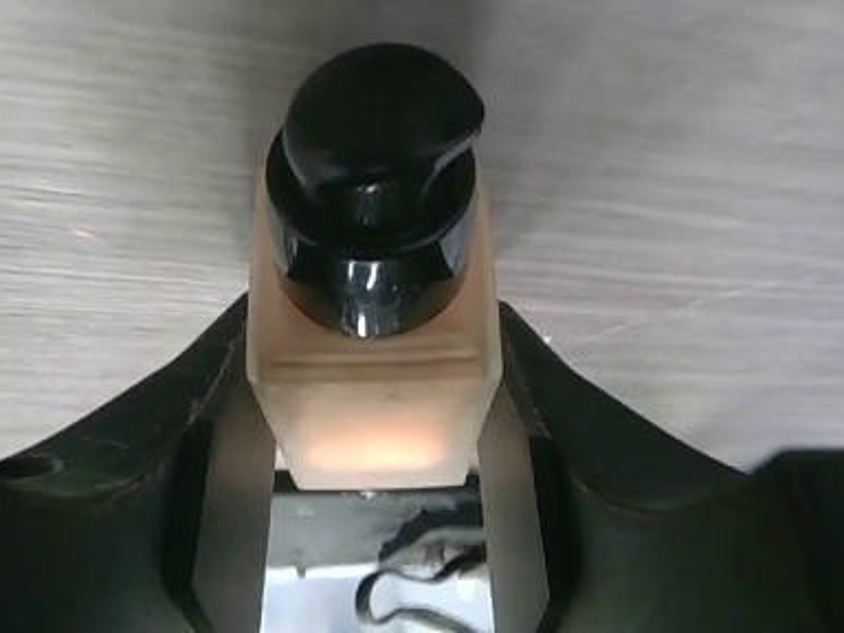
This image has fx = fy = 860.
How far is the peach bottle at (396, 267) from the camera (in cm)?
11.1
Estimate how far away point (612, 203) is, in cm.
15.0
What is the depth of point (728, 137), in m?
0.136
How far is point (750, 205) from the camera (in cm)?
15.6
